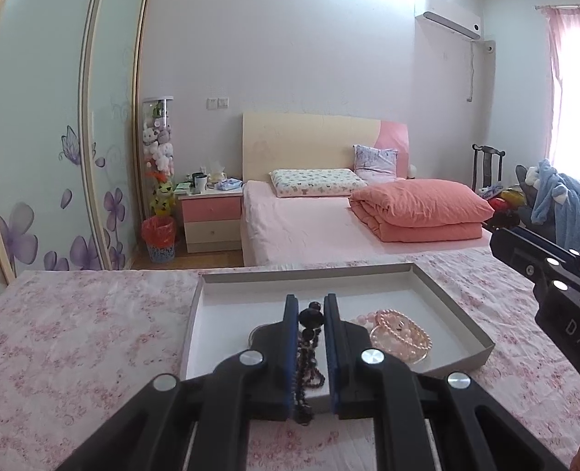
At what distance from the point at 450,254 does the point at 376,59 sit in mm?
2269

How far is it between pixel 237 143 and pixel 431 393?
2.272 metres

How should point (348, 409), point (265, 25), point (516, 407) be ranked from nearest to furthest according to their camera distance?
point (348, 409) → point (516, 407) → point (265, 25)

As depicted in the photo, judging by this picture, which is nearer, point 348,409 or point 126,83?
point 348,409

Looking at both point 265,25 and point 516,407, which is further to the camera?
point 265,25

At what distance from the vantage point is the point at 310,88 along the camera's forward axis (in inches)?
82.13

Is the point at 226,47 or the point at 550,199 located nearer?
the point at 550,199

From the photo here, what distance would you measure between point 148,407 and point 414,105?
2.852 meters

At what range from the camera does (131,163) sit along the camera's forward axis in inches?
73.36

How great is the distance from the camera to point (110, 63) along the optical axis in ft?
4.109

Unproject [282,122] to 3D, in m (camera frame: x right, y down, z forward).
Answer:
(-0.065, -0.885, 2.096)

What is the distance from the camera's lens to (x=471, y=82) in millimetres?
2287

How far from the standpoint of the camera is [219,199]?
1.926 meters

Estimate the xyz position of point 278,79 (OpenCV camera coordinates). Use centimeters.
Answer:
(-10.8, -124.4, 201.2)

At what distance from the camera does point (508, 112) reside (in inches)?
81.77

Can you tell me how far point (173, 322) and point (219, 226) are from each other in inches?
67.70

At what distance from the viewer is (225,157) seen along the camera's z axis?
7.113 feet

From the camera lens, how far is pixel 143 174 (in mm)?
1969

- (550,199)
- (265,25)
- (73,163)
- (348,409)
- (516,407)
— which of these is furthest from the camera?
(265,25)

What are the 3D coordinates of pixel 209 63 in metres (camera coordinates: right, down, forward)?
(-0.659, -1.335, 1.853)

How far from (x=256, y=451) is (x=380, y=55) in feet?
8.933

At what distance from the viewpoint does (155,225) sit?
73.93 inches

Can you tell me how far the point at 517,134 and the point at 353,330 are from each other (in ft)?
10.330
